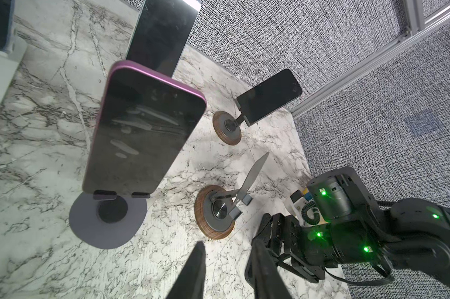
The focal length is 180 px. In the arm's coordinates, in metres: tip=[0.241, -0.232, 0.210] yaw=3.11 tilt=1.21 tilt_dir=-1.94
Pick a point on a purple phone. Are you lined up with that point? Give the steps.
Purple phone: pixel (153, 109)
Where the gripper would land if lowered straight down: (117, 266)
Gap right in the image: about -0.048 m, ignoring height (the point only appears right of the landing spot because of the viewpoint)
Gap up in the image: about 0.086 m
Image right, in the arm's axes = (cos(yaw), sin(yaw)) = (cos(3.11), sin(3.11)) = (-1.000, 0.032)
Image up, in the arm's axes = (-sin(yaw), cos(yaw)) = (-0.032, -1.000)
Move = gap right * image right + gap up * image up = -0.048 * (-1.000, 0.032) + 0.086 * (-0.032, -1.000) = (0.045, -0.088) m
New position = tip + move = (0.241, -0.232) + (0.045, -0.088) = (0.286, -0.320) m
Distance to move = sqrt(0.045^2 + (-0.088)^2) = 0.099 m
Lined up (within 0.02 m)? 0.099 >= 0.02, so no
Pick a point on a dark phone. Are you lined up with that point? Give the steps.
Dark phone: pixel (278, 90)
Where the gripper would land if lowered straight down: (117, 266)
Gap right in the image: about 0.198 m
Gap up in the image: about 0.320 m
Image right, in the arm's axes = (cos(yaw), sin(yaw)) = (cos(3.11), sin(3.11)) = (-1.000, 0.032)
Image up, in the arm's axes = (-sin(yaw), cos(yaw)) = (-0.032, -1.000)
Move = gap right * image right + gap up * image up = 0.198 * (-1.000, 0.032) + 0.320 * (-0.032, -1.000) = (-0.208, -0.314) m
New position = tip + move = (0.241, -0.232) + (-0.208, -0.314) = (0.033, -0.546) m
Distance to move = sqrt((-0.208)^2 + (-0.314)^2) = 0.377 m
Lined up (within 0.02 m)? 0.377 >= 0.02, so no
